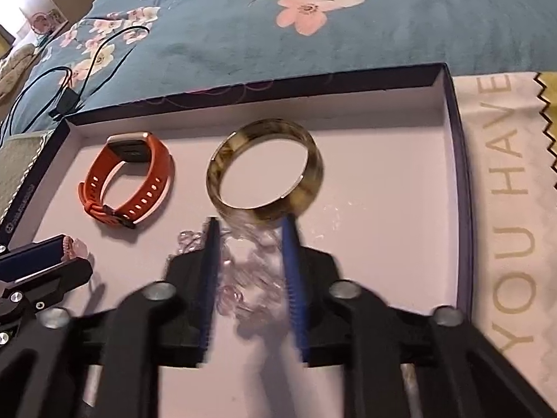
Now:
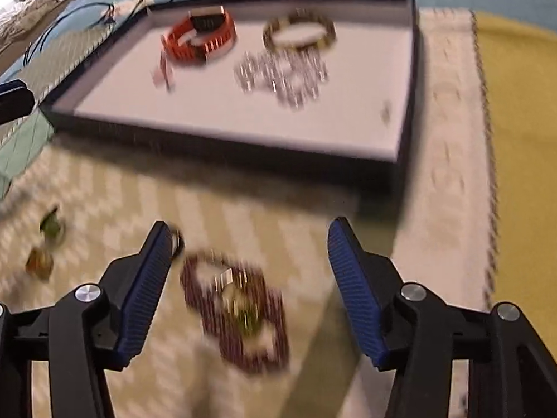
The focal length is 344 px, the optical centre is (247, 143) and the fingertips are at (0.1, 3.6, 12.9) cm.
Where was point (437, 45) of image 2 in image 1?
[490, 152]
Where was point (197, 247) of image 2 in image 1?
out of view
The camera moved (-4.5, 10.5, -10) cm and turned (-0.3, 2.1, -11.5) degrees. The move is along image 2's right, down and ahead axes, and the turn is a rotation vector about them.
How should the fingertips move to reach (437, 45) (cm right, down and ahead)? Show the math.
Same point in image 1: (490, 152)
Lens distortion: too large to triangulate
Estimated depth ≈ 23.5 cm
Right of the camera ≈ 15.2 cm
Down from the camera ≈ -7.8 cm
Offset = (right, down, depth) - fingertips = (15.2, -7.8, 23.5) - (0.1, 3.6, 12.9) = (15.1, -11.4, 10.6) cm
If I closed now, would that point be between the fingertips? no
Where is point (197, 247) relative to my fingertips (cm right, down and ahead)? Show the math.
Same point in image 1: out of view, so can't triangulate
Estimated depth ≈ 17.3 cm
Right of the camera ≈ -2.6 cm
Down from the camera ≈ 5.5 cm
Offset = (right, down, depth) - fingertips = (-2.6, 5.5, 17.3) - (0.1, 3.6, 12.9) = (-2.7, 1.9, 4.4) cm
If I closed now, would that point be between the fingertips? no
